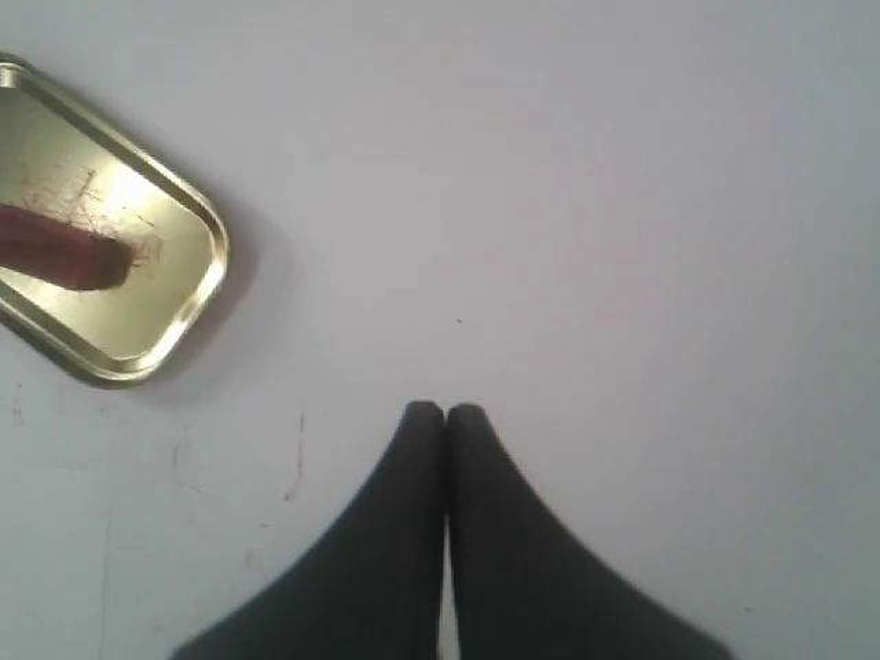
Q: With 10 centimeters more along my pointing direction, would I still be short of the red stamp?
[A] Yes
[B] No
A: [A] Yes
Q: Sideways move to line up with the red stamp, please.
[A] 14.3 centimeters to the right
[B] 14.3 centimeters to the left
A: [B] 14.3 centimeters to the left
